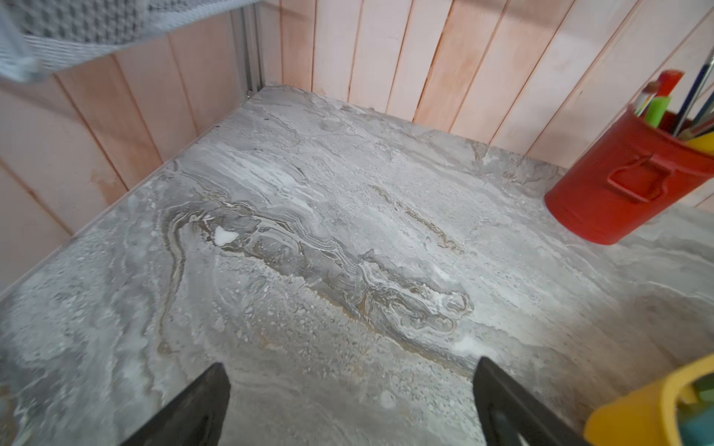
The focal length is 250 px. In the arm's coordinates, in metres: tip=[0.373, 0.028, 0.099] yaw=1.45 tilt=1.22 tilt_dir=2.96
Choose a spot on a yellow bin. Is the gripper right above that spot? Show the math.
Yellow bin: at (638, 420)
Spot straight below the gripper: (329, 409)
Error right in the picture ≈ 0.156 m
Error up in the picture ≈ -0.009 m
Picture right, in the arm's axes = (cos(yaw), sin(yaw)) = (cos(1.45), sin(1.45)) = (0.121, 0.993)
Picture up, in the arm's axes = (-sin(yaw), cos(yaw)) = (-0.993, 0.121)
Move = error right × picture right + error up × picture up = 0.156 × (0.121, 0.993) + (-0.009) × (-0.993, 0.121) = (0.028, 0.154) m
Target = tip + move = (0.373, 0.028) + (0.028, 0.154) = (0.401, 0.182) m
Length of the move = √(0.028² + 0.154²) = 0.157 m
Lined up (within 0.02 m)? 0.157 ≥ 0.02, so no
